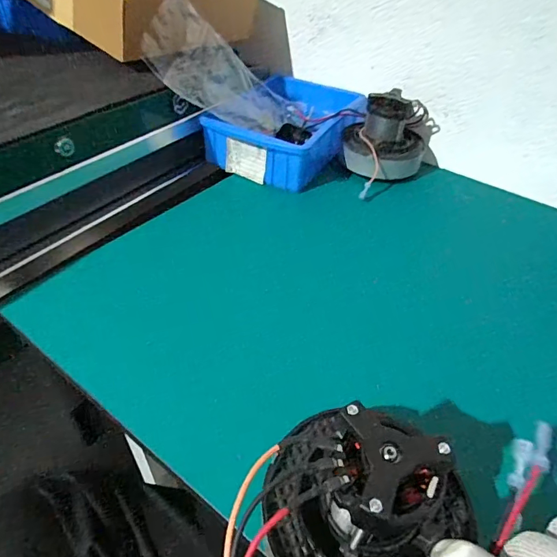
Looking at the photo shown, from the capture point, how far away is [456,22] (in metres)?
0.60

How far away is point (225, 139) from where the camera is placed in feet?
2.03

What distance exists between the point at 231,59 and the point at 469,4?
336 millimetres

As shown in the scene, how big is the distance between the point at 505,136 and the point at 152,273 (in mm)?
553

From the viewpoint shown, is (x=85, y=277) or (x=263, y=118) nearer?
(x=85, y=277)

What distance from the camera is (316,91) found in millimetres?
757

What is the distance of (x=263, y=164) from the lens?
60.9 centimetres

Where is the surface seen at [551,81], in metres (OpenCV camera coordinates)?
(0.381, -0.274, 0.597)

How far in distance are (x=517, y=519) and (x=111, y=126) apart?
54.8cm

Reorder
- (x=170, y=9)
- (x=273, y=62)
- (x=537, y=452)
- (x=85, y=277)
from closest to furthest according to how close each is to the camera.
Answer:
(x=537, y=452) → (x=85, y=277) → (x=170, y=9) → (x=273, y=62)

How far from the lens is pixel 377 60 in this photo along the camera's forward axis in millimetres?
683

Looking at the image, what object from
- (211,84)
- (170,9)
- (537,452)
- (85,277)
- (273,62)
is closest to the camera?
(537,452)

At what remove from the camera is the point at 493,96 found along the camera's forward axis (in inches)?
24.89

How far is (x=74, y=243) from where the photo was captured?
1.781 feet

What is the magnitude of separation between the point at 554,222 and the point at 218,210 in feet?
1.54

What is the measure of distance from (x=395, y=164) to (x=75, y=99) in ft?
1.45

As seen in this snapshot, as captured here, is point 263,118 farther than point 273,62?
No

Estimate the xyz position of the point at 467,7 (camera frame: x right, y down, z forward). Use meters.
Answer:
(0.258, -0.371, 0.586)

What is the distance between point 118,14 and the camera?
51.8cm

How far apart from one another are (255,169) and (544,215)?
0.42 metres

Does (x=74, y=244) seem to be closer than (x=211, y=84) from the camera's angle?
Yes

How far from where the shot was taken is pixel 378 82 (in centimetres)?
69.7

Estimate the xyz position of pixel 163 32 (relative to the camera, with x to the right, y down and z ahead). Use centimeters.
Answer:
(-14.6, -31.3, 54.4)
